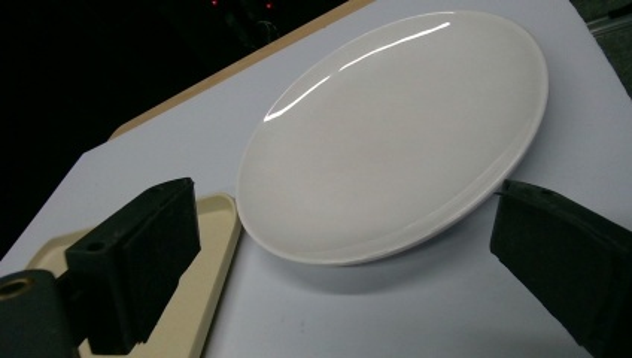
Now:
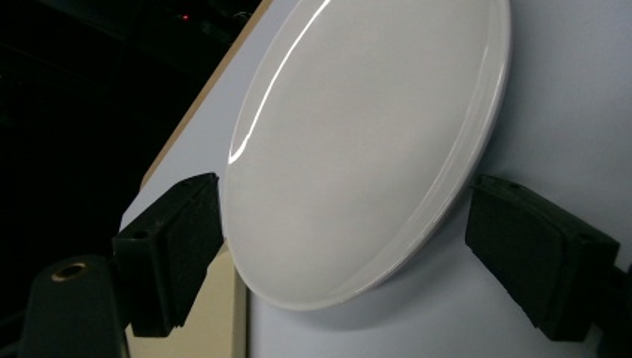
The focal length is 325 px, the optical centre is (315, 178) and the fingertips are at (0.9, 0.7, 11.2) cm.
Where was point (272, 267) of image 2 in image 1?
[274, 220]
